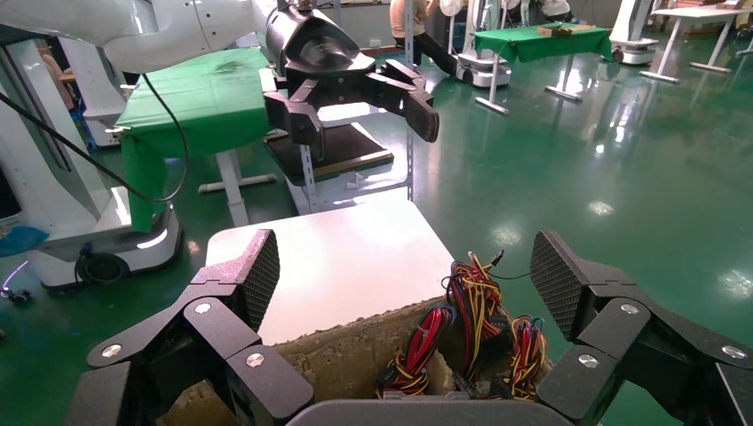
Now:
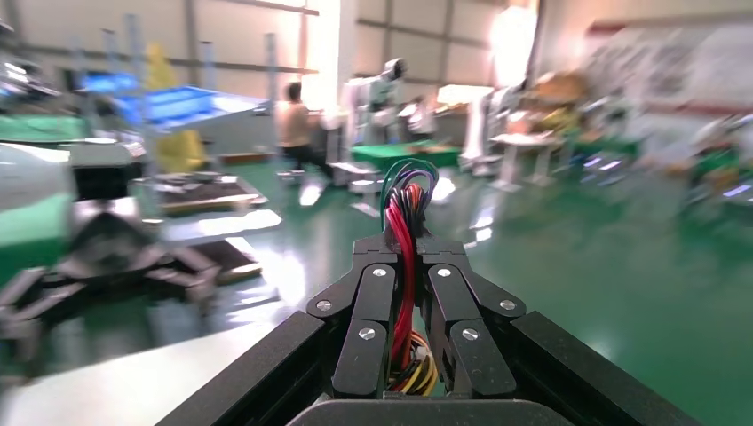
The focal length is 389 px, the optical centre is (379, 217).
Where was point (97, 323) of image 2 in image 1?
[246, 200]
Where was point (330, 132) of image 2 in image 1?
[452, 18]
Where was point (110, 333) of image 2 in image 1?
[257, 209]
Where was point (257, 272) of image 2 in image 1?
[388, 157]
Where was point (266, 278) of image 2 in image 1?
[393, 165]
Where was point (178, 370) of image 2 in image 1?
[331, 232]
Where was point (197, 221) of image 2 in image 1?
[330, 105]
